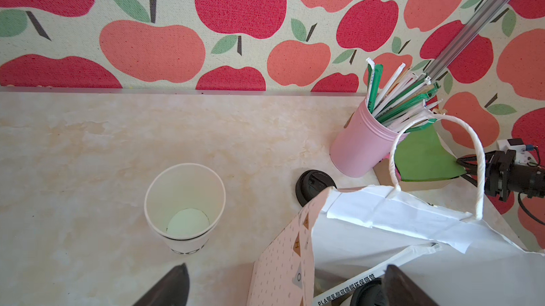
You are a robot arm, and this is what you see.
Q: You're looking through the wrist camera. How would you move to aim straight at the white wrapped straw at pixel 366,277?
A: Right: 9.7 cm, down: 16.4 cm
Q: What is the lateral distance, with direction, from the gripper tips to the open white paper cup at pixel 185,205?
A: Left: 15.5 cm
Q: How far ahead of the fingertips is the open white paper cup at pixel 185,205, measured along the gripper's pointing direction?
A: Approximately 21.0 cm
Q: what's the forward distance to the white wrapped straw at pixel 366,277 from the fingertips along the gripper's pointing direction
A: Approximately 11.2 cm
